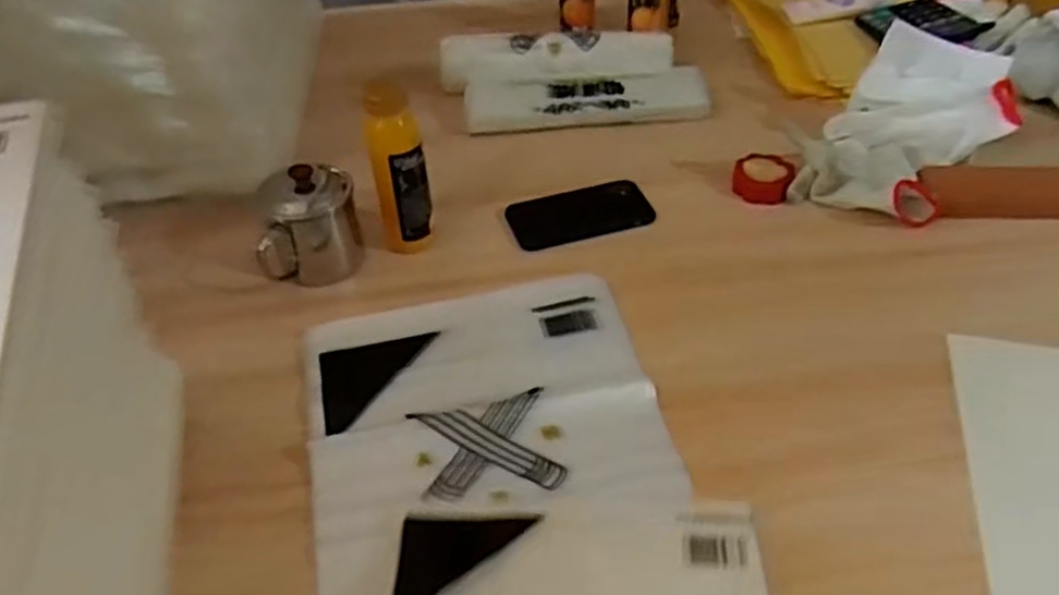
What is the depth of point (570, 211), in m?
0.87
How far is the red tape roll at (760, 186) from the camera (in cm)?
89.3
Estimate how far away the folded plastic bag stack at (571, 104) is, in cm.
98.0
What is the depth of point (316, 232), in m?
0.77
